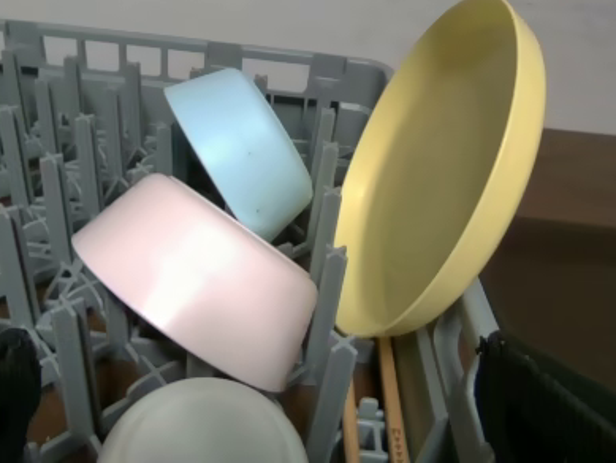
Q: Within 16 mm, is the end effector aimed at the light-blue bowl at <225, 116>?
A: Nope
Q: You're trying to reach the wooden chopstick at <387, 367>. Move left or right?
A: Right
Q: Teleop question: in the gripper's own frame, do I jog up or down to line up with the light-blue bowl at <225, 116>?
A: Down
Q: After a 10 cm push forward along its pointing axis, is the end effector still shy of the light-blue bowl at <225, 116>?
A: Yep
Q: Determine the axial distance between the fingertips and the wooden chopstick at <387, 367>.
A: 12.8 cm
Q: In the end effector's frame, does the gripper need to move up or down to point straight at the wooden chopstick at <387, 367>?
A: Down
